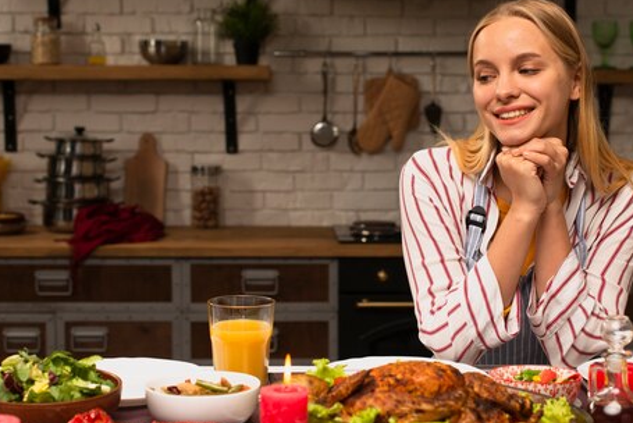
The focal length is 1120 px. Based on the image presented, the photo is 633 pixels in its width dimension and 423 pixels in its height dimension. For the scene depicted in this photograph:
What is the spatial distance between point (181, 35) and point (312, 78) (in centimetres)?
56

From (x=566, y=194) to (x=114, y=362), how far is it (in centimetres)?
104

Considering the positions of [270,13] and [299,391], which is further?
[270,13]

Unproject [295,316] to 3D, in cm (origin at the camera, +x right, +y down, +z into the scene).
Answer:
(-7, 38, 399)

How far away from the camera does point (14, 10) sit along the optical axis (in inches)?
179

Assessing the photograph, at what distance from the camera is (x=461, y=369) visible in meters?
1.92

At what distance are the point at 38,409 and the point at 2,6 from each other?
3.30m

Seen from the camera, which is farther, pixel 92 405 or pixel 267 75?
pixel 267 75

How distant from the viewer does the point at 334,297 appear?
399 cm

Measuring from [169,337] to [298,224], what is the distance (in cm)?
89

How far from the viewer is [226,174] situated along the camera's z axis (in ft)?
15.2

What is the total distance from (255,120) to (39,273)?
3.72 ft

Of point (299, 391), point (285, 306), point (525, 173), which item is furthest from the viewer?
point (285, 306)

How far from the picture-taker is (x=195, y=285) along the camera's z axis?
13.1 feet

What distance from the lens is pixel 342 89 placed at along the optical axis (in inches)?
181

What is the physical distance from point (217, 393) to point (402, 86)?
10.0 ft

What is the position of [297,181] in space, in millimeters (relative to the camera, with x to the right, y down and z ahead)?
(-81, -124, 4638)

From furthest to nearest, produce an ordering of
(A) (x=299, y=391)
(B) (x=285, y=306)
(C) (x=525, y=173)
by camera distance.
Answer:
1. (B) (x=285, y=306)
2. (C) (x=525, y=173)
3. (A) (x=299, y=391)

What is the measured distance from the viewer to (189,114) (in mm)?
4608

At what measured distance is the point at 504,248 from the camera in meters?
2.19

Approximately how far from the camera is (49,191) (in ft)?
14.3

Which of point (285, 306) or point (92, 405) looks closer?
point (92, 405)

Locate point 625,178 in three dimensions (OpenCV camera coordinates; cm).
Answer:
(66, -7, 238)
